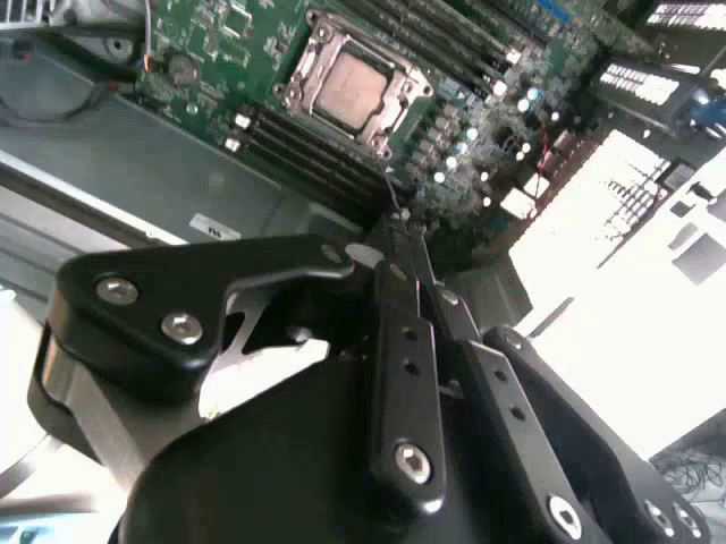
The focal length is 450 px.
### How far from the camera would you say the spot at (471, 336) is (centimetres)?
roughly 11.2 cm

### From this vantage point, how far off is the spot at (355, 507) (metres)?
roughly 0.061 m

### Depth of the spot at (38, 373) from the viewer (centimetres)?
roughly 7.8 cm

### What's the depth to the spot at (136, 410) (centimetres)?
roughly 6.7 cm

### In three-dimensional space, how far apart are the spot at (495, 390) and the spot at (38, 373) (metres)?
roughly 0.083 m

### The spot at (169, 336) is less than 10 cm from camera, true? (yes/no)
yes

